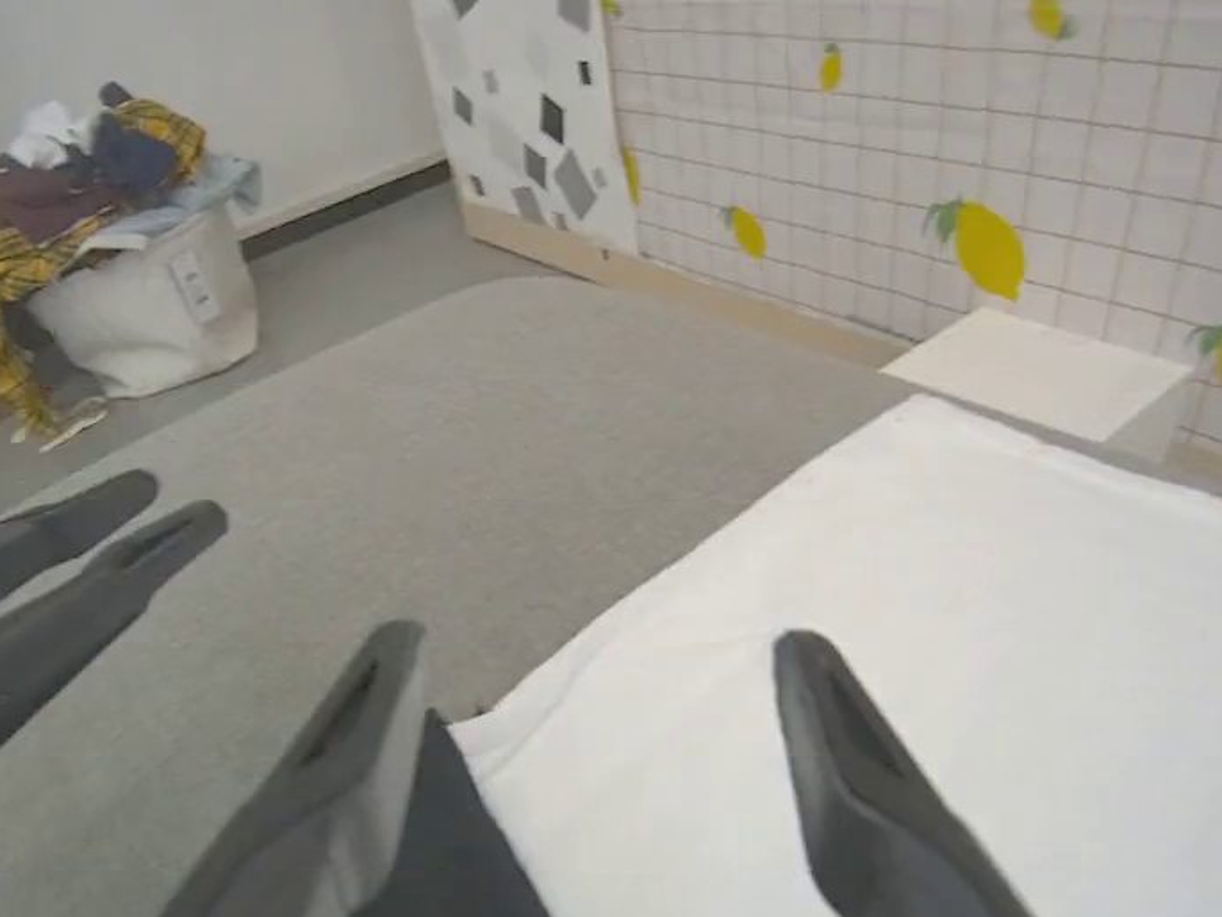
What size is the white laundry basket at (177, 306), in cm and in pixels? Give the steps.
True size ≈ 31.6 cm
Edges: (70, 358), (249, 273)
Size in the image = √((249 - 70)² + (358 - 273)²) = 198 px
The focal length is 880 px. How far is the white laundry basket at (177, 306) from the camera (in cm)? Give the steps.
Distance = focal length × true size / size in the image = 880 × 31.6 / 198 = 140.4 cm
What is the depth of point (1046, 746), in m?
0.258
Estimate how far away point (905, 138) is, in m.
0.859
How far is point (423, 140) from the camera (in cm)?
193.2
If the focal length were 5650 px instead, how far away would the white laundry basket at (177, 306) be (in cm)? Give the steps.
Distance = focal length × true size / size in the image = 5650 × 31.6 / 198 = 901.7 cm
